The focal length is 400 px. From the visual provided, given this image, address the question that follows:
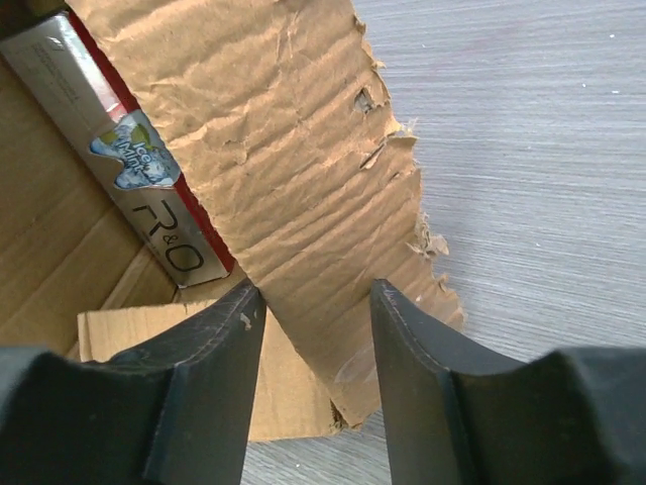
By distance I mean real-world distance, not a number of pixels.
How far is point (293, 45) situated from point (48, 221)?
7.57 inches

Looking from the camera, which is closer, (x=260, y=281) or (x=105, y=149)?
(x=260, y=281)

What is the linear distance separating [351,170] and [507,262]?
0.166 m

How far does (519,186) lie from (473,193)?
0.099 ft

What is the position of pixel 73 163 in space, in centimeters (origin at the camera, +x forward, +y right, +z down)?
(24.6, -15.8, -4.9)

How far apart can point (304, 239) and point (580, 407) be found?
0.326ft

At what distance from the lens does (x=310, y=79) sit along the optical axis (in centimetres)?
11.4

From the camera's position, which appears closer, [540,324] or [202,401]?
[202,401]

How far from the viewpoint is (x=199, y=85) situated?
0.329ft

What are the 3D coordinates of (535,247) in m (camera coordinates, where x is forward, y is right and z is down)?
(0.249, 0.134, 0.003)

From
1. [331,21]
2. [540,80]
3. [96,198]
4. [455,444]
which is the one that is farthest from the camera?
[540,80]

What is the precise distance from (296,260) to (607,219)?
0.216m

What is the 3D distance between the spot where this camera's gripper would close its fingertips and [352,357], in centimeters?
3.3

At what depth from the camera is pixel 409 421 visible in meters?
0.085

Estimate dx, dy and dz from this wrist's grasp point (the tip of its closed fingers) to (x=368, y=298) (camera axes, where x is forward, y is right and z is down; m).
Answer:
(0.000, 0.020, 0.003)

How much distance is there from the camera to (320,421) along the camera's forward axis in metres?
0.190

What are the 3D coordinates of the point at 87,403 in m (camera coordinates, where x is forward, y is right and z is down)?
(0.044, -0.027, 0.018)

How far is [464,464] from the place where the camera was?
6.0 centimetres

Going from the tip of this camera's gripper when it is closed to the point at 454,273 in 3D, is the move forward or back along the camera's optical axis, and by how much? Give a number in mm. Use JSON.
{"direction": "forward", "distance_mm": 109}

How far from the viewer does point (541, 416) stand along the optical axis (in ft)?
0.133

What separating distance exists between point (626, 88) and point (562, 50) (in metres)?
0.066

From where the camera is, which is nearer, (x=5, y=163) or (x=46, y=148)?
(x=5, y=163)

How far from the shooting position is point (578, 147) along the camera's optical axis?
0.899ft

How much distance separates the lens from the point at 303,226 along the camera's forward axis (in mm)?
127

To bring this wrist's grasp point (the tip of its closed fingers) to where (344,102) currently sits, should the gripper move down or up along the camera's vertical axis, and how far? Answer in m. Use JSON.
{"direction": "up", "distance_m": 0.061}

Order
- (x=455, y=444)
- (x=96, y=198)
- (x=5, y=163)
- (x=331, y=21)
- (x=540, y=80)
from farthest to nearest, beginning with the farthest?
(x=540, y=80) > (x=96, y=198) > (x=5, y=163) > (x=331, y=21) > (x=455, y=444)

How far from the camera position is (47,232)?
22.2 cm
